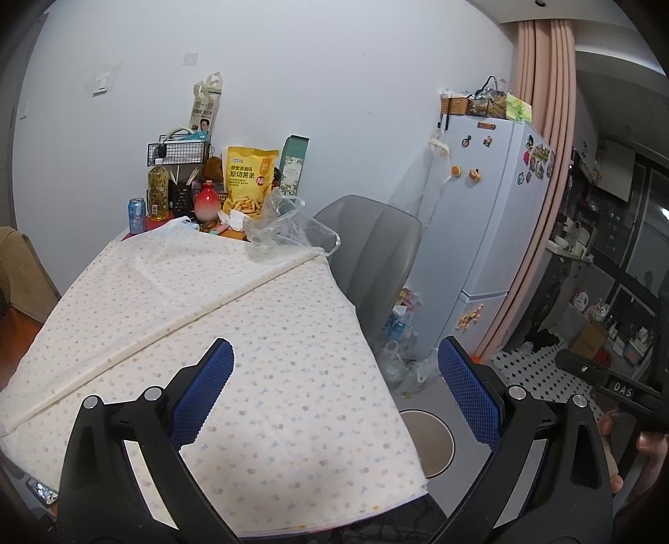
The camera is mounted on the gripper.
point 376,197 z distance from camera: 131.1 cm
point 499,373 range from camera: 141.6 cm
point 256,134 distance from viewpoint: 98.5 cm
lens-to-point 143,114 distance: 74.9 cm
